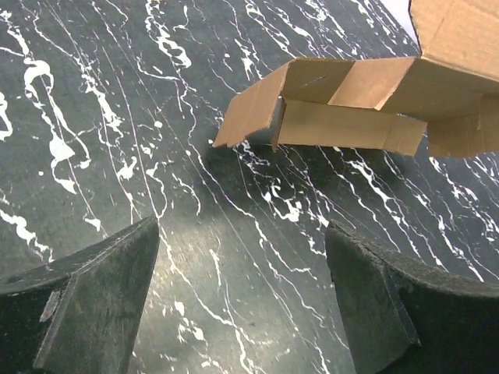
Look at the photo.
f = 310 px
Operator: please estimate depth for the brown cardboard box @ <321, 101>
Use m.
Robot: ~0.30 meters
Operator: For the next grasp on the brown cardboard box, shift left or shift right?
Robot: right
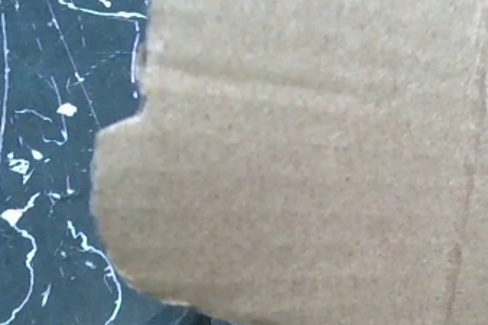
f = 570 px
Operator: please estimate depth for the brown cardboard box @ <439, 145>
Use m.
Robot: ~0.08 meters
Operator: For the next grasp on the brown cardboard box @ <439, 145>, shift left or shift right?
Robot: right
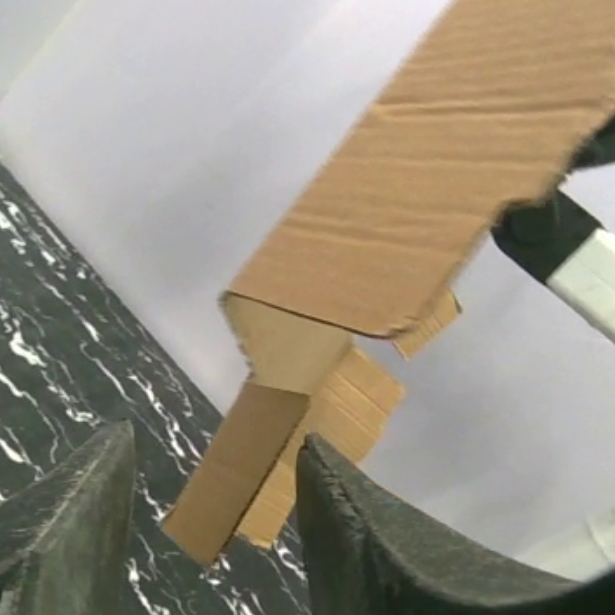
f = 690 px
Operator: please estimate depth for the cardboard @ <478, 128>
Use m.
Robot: ~0.13 meters
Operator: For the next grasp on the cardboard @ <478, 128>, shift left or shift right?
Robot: right
